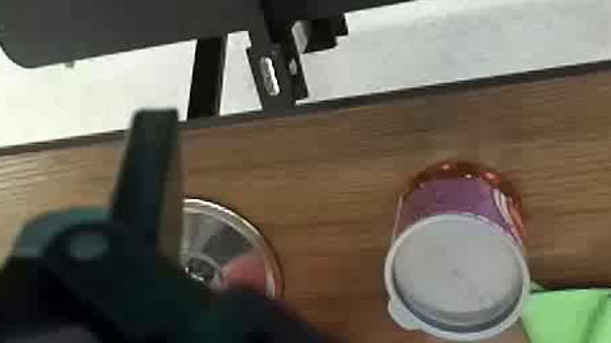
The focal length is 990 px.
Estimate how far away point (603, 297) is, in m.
0.496
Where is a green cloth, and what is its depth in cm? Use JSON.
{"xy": [582, 322], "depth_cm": 49.9}
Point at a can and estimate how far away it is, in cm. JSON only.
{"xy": [455, 271], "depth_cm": 45.8}
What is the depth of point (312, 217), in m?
0.527
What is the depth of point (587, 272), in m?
0.507
